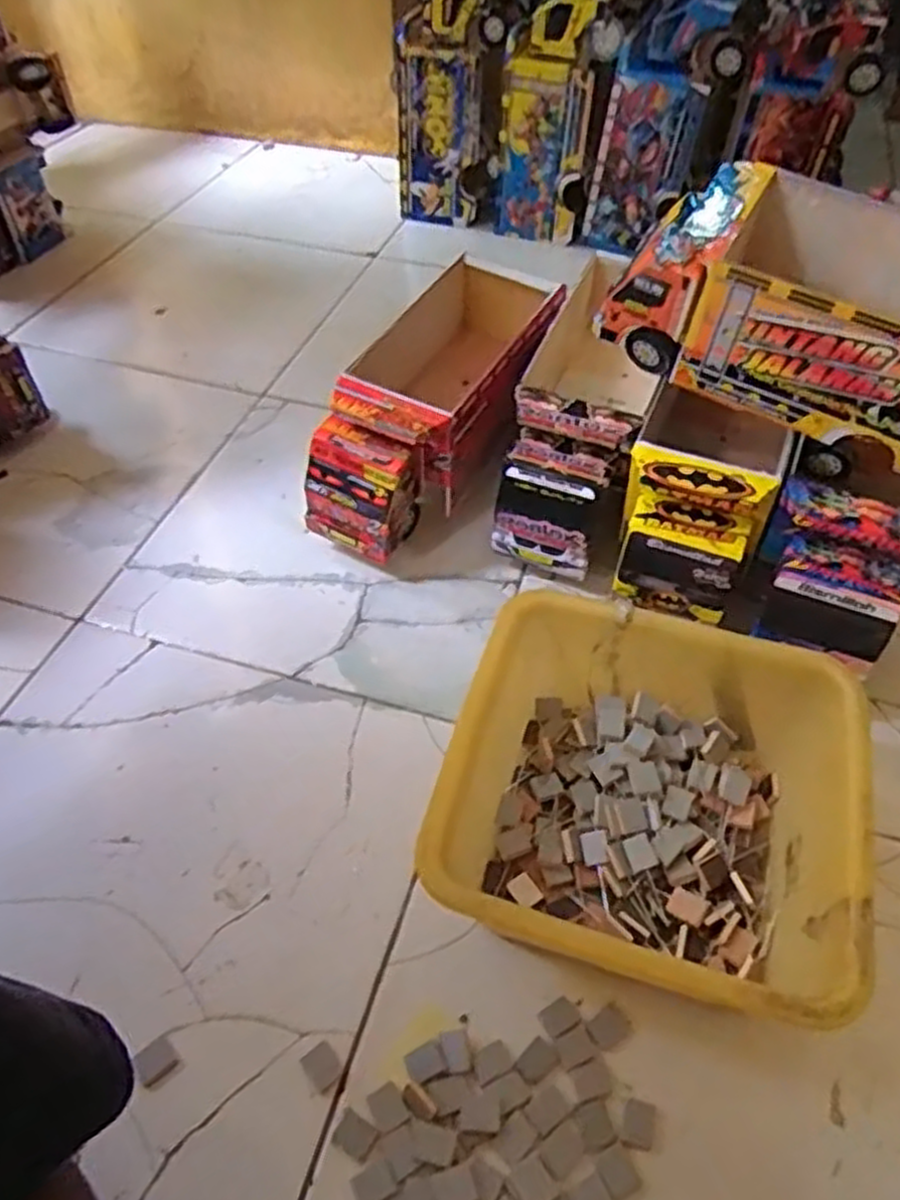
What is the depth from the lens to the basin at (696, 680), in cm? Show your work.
Opposite edges: (421, 820), (873, 936)
Physical span across the view ≈ 33.7 cm
Apparent span = √((873 - 421)² + (936 - 820)²) = 467 px
Focal length ≈ 800 px
Depth = focal length × physical span / apparent span = 800 × 33.7 / 467 = 57.7 cm
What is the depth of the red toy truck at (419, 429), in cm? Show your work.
Opposite edges: (510, 274), (335, 544)
Physical span across the view ≈ 34.4 cm
Apparent span = √((510 - 335)² + (544 - 274)²) = 322 px
Depth = focal length × physical span / apparent span = 800 × 34.4 / 322 = 85.5 cm
